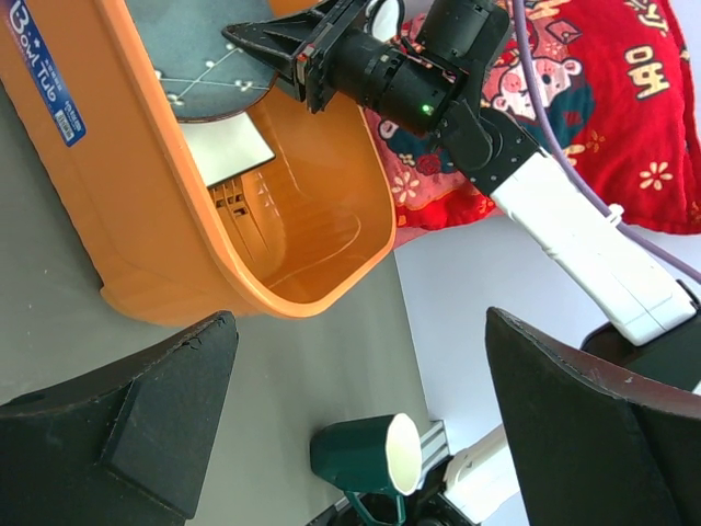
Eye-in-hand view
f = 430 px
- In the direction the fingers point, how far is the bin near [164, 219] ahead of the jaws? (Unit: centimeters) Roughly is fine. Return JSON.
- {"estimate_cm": 10}
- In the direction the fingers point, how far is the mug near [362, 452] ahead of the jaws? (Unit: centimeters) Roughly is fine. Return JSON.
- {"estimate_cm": 6}
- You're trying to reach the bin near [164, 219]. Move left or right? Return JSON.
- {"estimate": "left"}
